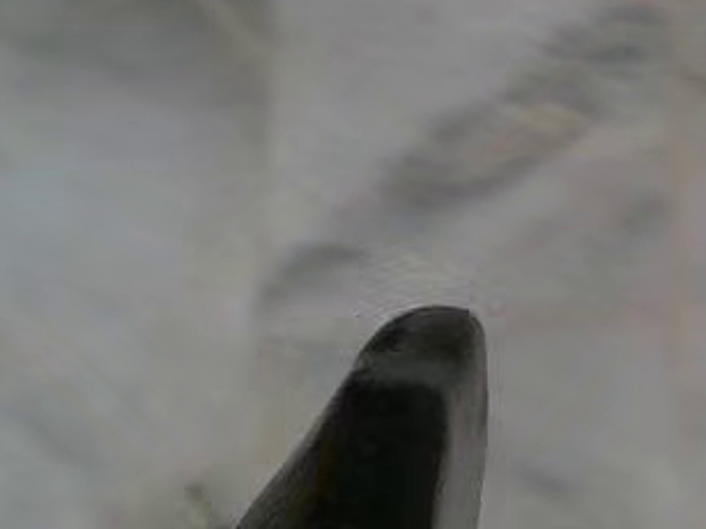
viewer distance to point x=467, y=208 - 75cm
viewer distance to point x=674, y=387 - 66cm
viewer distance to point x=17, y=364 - 85cm
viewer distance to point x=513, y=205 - 73cm
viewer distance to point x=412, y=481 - 6cm
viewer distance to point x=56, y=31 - 91cm
